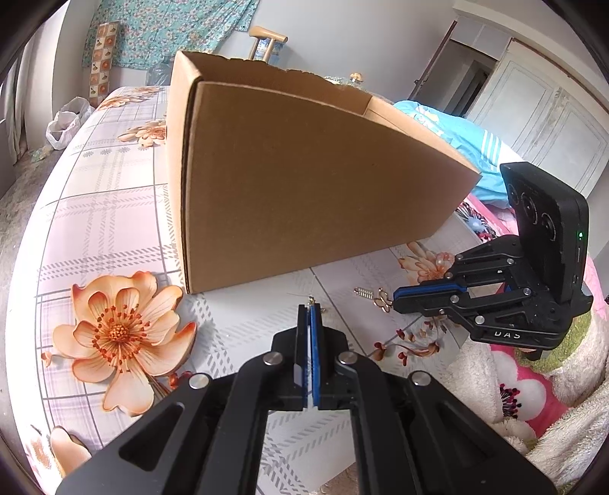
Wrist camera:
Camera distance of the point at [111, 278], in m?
0.101

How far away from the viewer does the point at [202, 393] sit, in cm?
5.9

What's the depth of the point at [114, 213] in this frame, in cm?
12.7

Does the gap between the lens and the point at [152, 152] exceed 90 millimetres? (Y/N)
Y.

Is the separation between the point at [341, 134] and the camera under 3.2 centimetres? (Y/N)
N.

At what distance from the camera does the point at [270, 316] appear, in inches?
5.1

